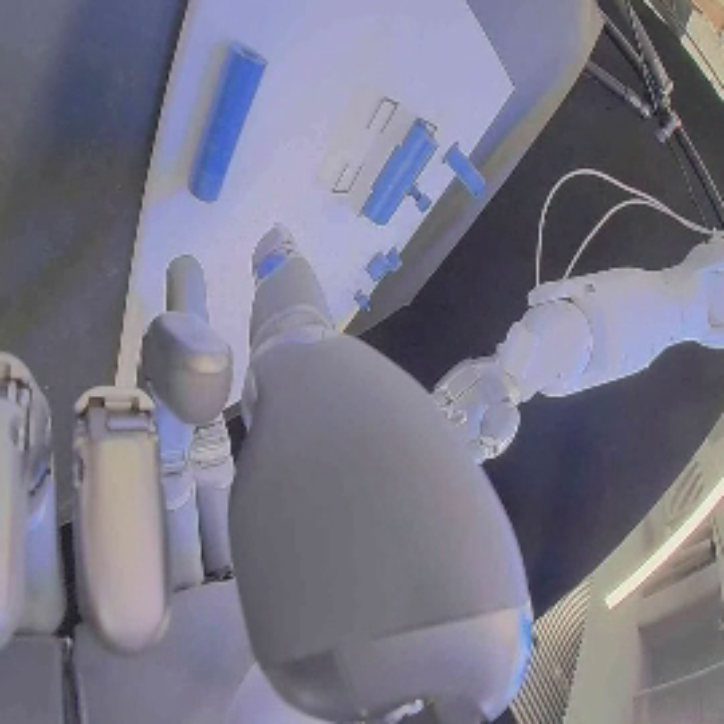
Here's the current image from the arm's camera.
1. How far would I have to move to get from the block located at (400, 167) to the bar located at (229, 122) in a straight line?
13.7 cm
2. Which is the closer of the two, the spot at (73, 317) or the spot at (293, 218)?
The spot at (73, 317)
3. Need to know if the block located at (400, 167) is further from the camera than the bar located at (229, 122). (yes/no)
Yes
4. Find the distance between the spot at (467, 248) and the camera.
92.6 cm
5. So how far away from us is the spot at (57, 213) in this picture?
9.3 cm
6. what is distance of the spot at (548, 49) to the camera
36.8 cm
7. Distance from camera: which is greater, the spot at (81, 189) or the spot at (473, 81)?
The spot at (473, 81)
